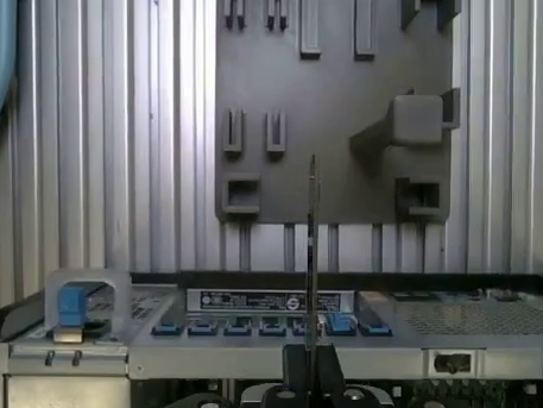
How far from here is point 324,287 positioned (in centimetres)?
40.0

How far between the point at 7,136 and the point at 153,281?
0.178 m

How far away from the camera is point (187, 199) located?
408mm

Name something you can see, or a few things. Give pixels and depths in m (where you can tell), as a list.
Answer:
- fixture plate (333, 126): 0.407 m
- ram (311, 245)

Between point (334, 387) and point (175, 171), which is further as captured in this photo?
point (175, 171)

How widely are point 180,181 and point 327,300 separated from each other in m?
0.163

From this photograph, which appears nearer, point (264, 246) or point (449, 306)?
point (449, 306)

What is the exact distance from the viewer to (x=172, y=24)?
408 mm

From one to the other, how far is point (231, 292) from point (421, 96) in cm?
22.2

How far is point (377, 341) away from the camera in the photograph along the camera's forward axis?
0.256 metres

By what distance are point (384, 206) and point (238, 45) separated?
18.8cm

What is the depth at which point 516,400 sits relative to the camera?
1.312 ft

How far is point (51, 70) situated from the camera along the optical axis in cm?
40.4

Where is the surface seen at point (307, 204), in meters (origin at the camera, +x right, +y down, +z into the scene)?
(0.031, 0.000, 0.408)

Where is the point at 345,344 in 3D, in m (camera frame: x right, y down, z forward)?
(0.040, 0.076, 0.251)

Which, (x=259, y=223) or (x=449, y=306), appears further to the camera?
(x=259, y=223)

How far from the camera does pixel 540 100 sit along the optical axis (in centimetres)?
42.2

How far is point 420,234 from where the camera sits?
0.419 meters
